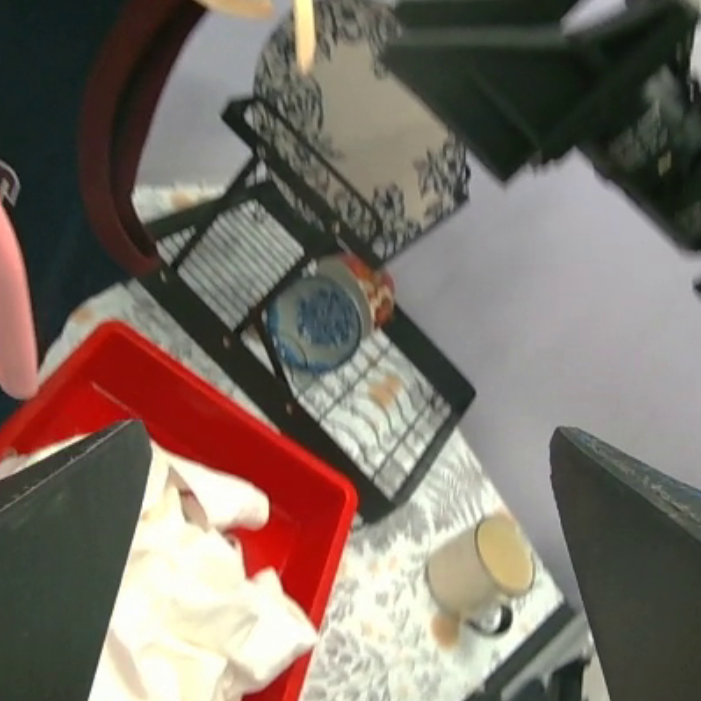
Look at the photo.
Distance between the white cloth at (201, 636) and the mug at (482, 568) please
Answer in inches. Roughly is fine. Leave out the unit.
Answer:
14
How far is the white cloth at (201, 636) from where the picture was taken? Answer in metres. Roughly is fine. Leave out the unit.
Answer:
0.45
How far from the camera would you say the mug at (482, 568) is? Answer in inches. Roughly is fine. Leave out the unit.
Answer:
28
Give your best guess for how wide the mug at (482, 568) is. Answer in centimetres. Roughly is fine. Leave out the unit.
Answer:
12
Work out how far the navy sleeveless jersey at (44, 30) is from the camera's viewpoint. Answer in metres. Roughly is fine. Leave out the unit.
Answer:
0.33
